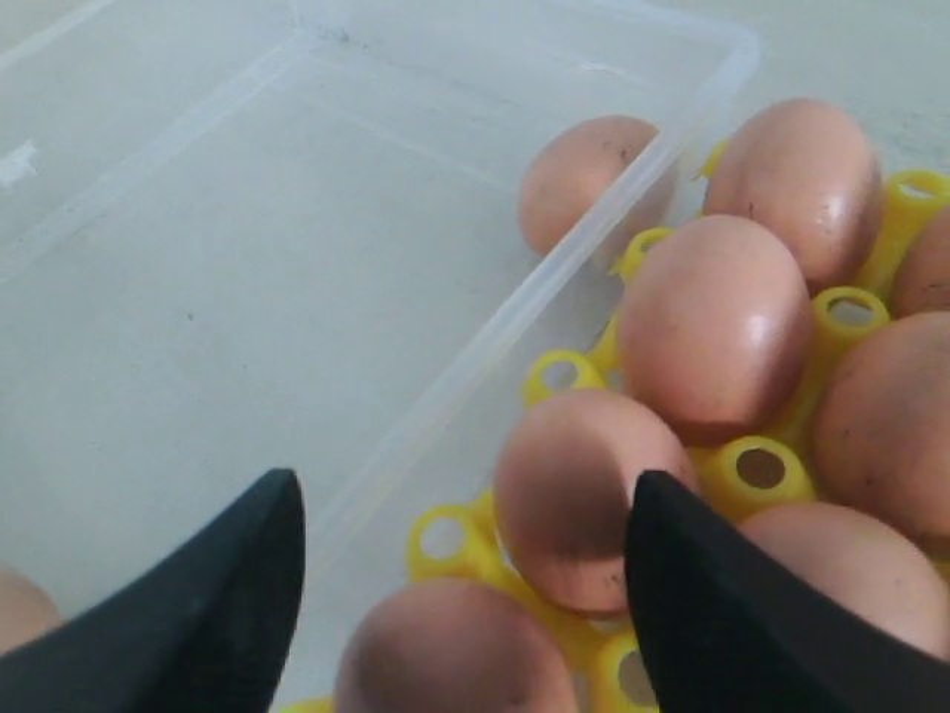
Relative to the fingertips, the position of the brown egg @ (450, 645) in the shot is lower.
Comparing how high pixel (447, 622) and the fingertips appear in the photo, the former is lower.
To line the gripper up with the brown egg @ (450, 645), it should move 0.3 cm to the left and 1.9 cm down.
